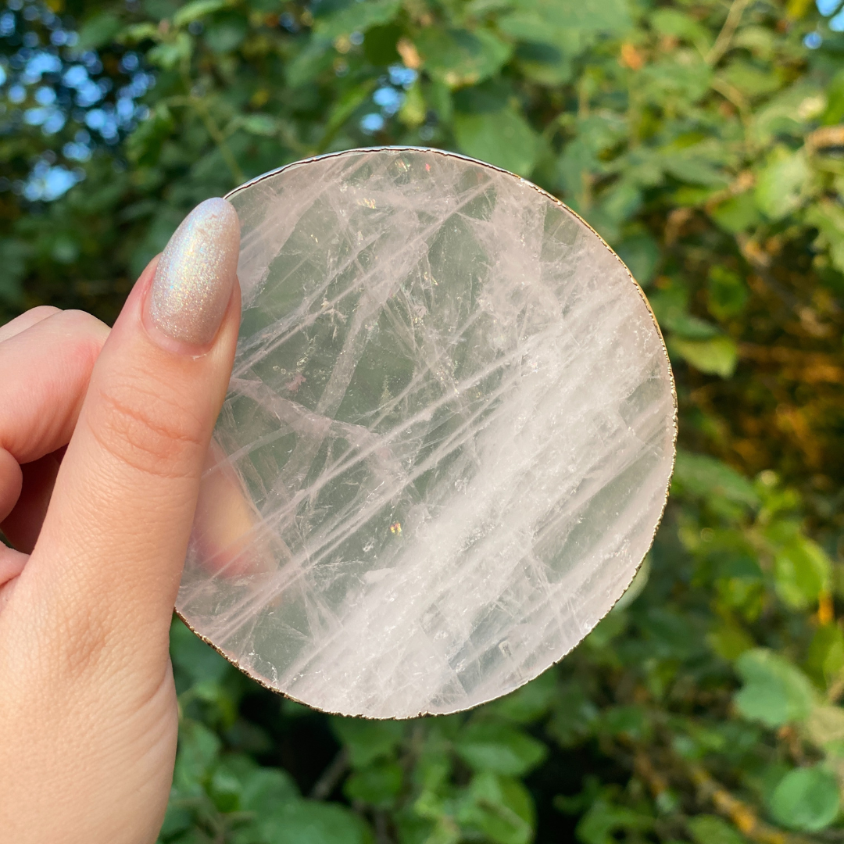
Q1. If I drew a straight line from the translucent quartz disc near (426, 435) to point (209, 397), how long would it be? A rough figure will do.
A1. 4 centimetres

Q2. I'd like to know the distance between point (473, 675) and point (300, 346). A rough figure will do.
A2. 6 centimetres

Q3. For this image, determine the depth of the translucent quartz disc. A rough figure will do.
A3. 19 centimetres

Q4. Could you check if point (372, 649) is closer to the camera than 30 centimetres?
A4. yes

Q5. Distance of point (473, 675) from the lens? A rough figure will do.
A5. 19 centimetres

